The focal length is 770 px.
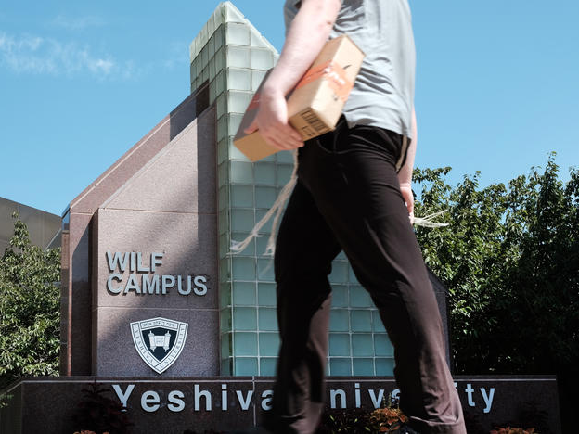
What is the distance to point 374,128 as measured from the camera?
1.71 m

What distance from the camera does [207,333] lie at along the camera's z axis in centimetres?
1125

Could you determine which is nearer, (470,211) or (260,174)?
(260,174)

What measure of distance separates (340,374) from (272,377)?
1386 millimetres

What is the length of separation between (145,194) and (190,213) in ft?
2.53

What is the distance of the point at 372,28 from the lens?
1838 millimetres

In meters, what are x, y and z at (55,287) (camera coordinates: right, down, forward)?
(-7.18, 2.15, 23.38)

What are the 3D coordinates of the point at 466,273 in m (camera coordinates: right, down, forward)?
(5.68, 1.80, 24.68)

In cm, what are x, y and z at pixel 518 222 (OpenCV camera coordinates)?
(841, 19, 2826)

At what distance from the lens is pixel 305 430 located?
5.65 ft

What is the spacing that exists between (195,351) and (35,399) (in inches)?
119

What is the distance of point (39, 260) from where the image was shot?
24996 mm

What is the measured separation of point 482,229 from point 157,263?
18317 mm

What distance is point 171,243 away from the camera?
37.7 feet

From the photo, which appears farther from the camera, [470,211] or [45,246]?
[45,246]

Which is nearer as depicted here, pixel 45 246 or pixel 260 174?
pixel 260 174

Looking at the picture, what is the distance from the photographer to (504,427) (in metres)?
9.94

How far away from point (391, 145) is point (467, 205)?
26943mm

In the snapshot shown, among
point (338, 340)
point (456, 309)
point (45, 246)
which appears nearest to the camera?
point (338, 340)

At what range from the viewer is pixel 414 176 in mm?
29514

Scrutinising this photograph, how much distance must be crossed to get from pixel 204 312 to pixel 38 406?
3.30 metres

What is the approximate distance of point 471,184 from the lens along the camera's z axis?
28.4 meters

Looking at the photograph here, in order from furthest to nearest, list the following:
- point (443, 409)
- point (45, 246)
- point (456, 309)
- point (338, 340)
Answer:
point (45, 246) → point (456, 309) → point (338, 340) → point (443, 409)
